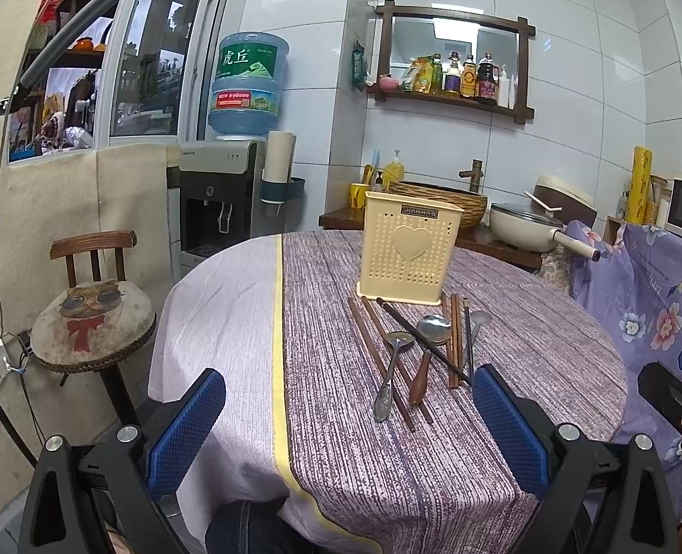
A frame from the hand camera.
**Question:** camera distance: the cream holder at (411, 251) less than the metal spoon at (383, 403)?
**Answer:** No

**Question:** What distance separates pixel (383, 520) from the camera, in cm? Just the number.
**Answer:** 17

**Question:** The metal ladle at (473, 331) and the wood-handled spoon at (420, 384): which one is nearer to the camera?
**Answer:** wood-handled spoon

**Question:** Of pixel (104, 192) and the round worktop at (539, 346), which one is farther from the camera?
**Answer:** pixel (104, 192)

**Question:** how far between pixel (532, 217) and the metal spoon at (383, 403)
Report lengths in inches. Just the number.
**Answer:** 35

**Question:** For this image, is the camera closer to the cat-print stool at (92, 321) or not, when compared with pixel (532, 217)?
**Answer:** Yes

